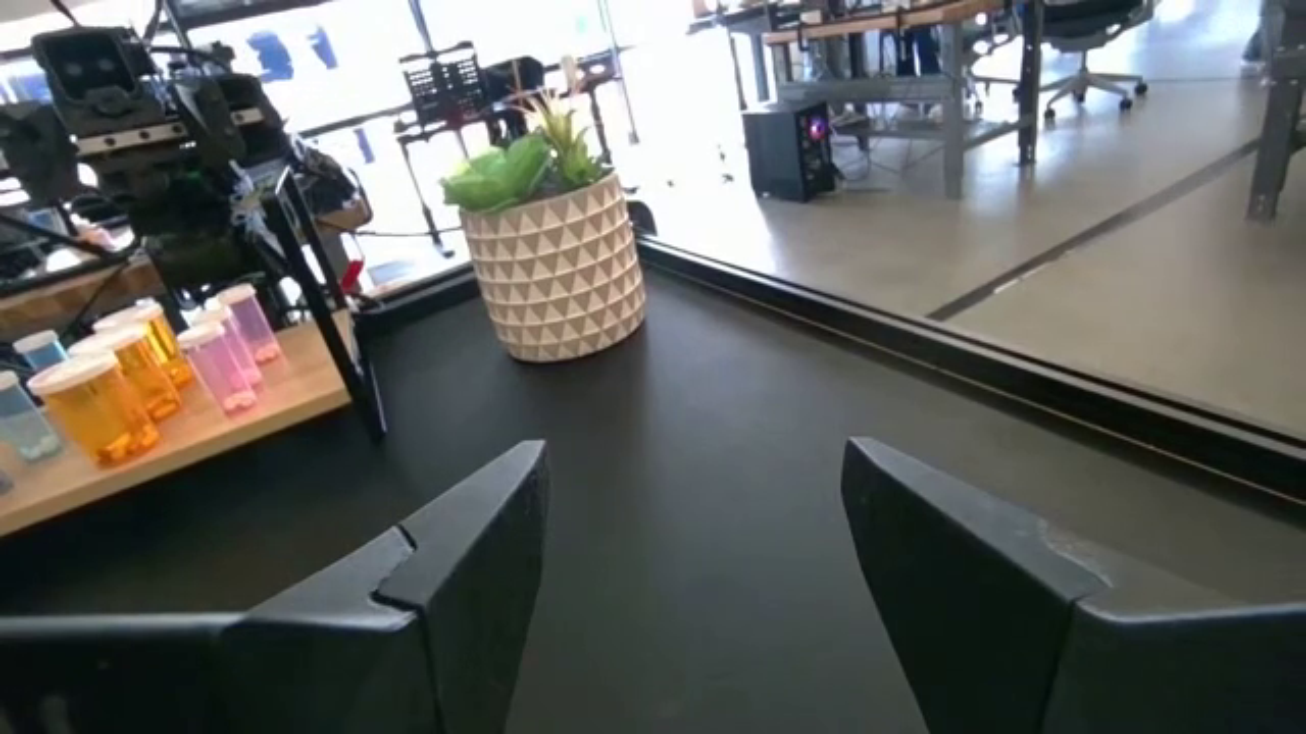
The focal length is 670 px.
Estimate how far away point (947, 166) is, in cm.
287.2
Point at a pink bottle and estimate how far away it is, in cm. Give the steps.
Position in the image: (201, 339)
Edge pixels: (197, 327), (240, 412)
Apparent size = √((240 - 197)² + (412 - 327)²) = 95 px
Real size ≈ 6.5 cm
Distance from the camera = focal length × real size / apparent size = 670 × 6.5 / 95 = 45.8 cm
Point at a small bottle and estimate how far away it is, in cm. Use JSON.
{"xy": [37, 439], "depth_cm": 46.1}
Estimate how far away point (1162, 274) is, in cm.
197.0
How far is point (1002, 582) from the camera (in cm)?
6.7
